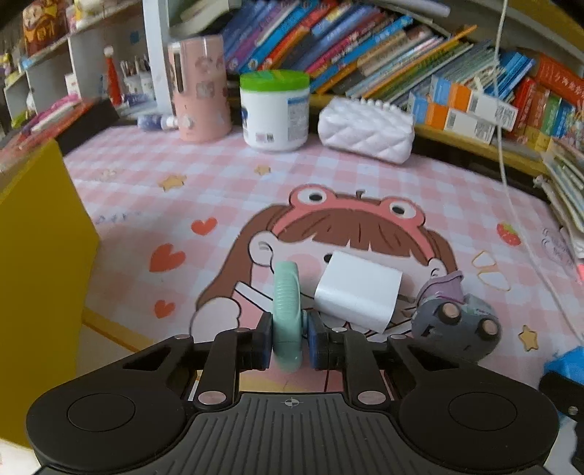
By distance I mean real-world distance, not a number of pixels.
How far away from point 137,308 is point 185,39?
1.563 feet

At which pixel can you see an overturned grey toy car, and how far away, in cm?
(456, 329), 13.2 cm

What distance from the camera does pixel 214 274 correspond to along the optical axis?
0.202 meters

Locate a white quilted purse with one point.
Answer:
(365,130)

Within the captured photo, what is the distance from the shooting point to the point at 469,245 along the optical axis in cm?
22.9

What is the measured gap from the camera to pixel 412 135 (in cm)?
28.7

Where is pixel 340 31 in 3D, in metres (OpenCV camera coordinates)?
(0.075, -0.354, 0.329)

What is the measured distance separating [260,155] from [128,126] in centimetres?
38.9

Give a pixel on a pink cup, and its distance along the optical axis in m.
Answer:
(199, 88), 0.307 m

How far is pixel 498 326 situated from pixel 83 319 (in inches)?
11.55

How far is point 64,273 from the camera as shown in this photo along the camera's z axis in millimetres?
152

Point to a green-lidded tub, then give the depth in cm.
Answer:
(274, 110), 29.3 cm

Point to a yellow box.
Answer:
(40, 249)

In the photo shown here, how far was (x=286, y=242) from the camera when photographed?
0.745ft

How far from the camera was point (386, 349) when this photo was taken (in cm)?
9.1

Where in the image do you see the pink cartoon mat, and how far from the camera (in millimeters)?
[226, 190], 278 millimeters

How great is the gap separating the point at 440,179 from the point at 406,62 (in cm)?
20.7

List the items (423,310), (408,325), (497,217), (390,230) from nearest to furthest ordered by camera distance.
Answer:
(423,310), (408,325), (390,230), (497,217)

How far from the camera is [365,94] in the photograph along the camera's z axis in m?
0.386

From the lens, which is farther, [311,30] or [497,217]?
[311,30]

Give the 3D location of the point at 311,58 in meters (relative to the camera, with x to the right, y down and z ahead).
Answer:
(0.031, -0.326, 0.375)

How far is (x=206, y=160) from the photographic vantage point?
1.068 ft

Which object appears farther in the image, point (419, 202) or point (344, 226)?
point (419, 202)
